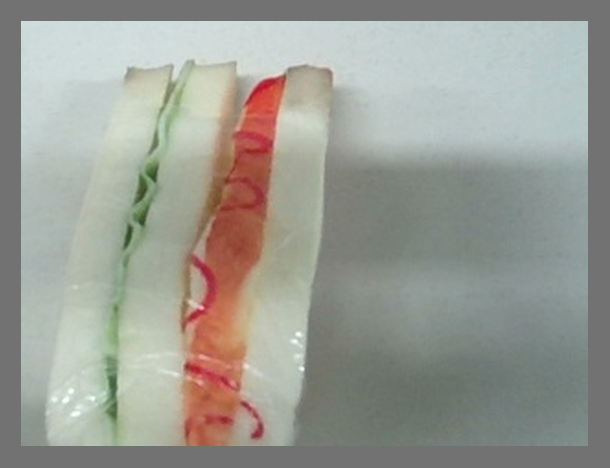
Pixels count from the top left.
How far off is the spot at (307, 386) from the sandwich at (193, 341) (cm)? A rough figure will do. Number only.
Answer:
9
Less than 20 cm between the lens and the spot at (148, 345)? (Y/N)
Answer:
Y
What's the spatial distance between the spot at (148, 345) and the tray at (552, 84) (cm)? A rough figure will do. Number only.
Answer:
13
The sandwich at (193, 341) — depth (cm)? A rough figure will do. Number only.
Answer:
13
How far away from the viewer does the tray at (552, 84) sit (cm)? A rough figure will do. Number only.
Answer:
20
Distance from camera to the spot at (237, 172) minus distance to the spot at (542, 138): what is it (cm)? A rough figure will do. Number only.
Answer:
-6
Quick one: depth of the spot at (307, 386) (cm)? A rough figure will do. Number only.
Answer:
21
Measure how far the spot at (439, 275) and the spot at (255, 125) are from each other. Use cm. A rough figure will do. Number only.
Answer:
8
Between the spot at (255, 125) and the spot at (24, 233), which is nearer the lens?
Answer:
spot at (255, 125)
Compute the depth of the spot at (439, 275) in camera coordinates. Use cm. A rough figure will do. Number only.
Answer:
21
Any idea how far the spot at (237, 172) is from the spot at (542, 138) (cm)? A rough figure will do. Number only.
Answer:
10
